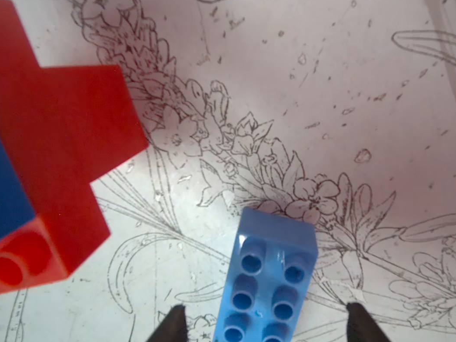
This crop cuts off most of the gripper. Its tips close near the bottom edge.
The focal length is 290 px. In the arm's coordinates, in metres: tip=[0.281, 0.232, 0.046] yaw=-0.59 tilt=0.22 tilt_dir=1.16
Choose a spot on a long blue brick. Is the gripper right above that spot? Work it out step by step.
Long blue brick: pixel (264, 302)
Spot straight below the gripper: (271, 286)
Gap right in the image ≈ -0.002 m
Gap up in the image ≈ -0.007 m
Image right, in the arm's axes = (cos(yaw), sin(yaw)) = (cos(-0.59), sin(-0.59)) = (0.831, -0.556)
Image up, in the arm's axes = (-sin(yaw), cos(yaw)) = (0.556, 0.831)
Move = gap right × image right + gap up × image up = -0.002 × (0.831, -0.556) + (-0.007) × (0.556, 0.831) = (-0.006, -0.005) m
Goal = tip + move = (0.281, 0.232) + (-0.006, -0.005) = (0.275, 0.227) m
Distance to move = √((-0.006)² + (-0.005)²) = 0.008 m
Lined up (within 0.02 m)? 0.008 < 0.02, so yes
